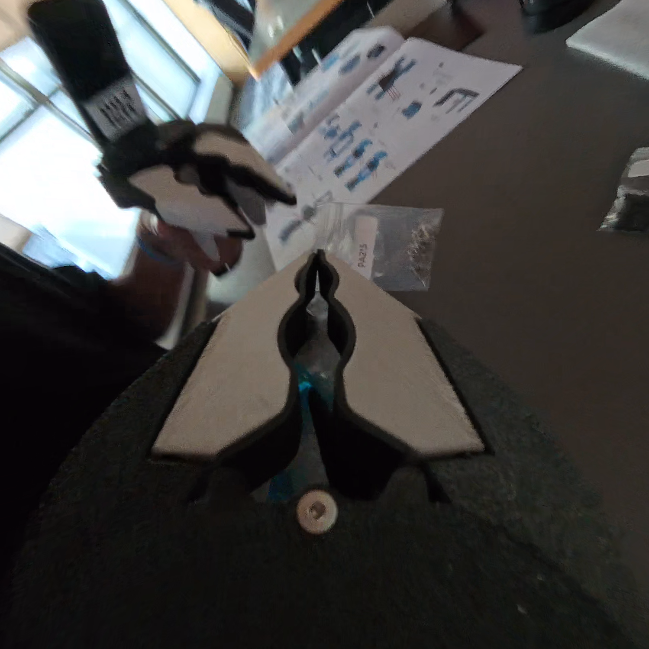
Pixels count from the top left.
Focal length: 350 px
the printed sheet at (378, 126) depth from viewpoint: 37.0 centimeters
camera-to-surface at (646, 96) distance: 20.3 centimeters
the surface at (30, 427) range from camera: 27.5 centimeters
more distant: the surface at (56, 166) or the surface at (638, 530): the surface at (56, 166)
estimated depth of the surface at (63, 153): 217.0 centimeters
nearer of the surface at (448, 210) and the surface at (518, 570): the surface at (518, 570)
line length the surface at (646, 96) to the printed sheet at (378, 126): 23.2 centimeters
